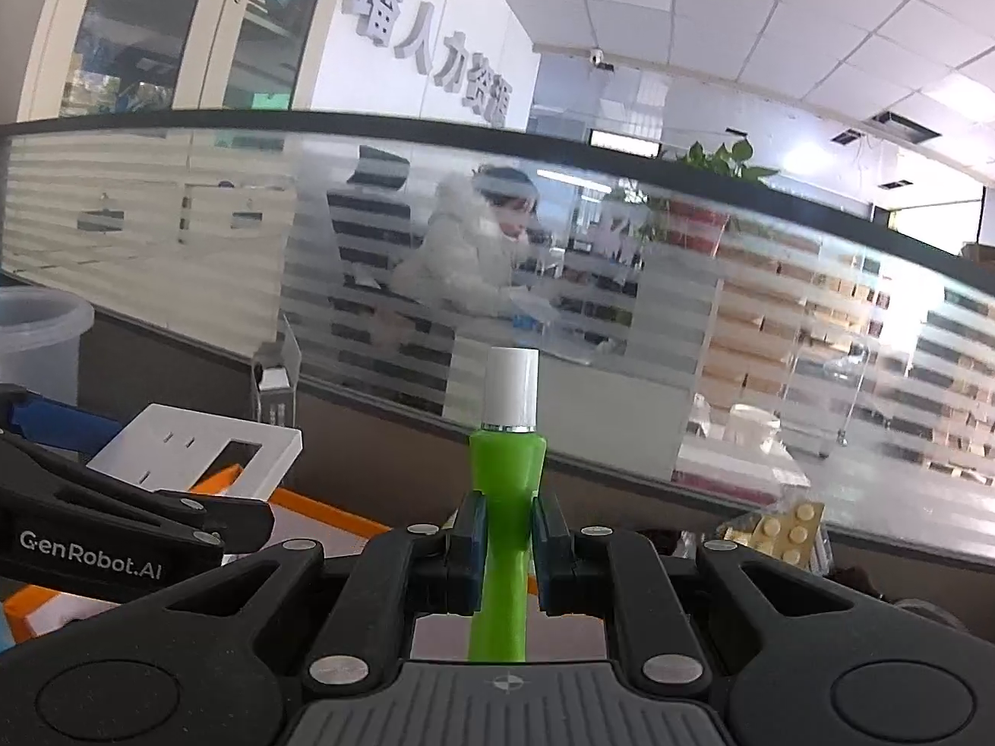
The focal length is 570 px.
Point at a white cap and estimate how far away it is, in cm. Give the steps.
Pixel: (510, 384)
Edge pixels: (508, 429), (512, 348)
Size in pixels = √((512 − 508)² + (429 − 348)²) = 81 px
Actual size ≈ 2.2 cm
Depth = focal length × actual size / size in pixels = 570 × 2.2 / 81 = 15.5 cm
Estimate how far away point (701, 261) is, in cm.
34.9
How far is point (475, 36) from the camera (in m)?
3.095
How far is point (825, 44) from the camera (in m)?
2.695
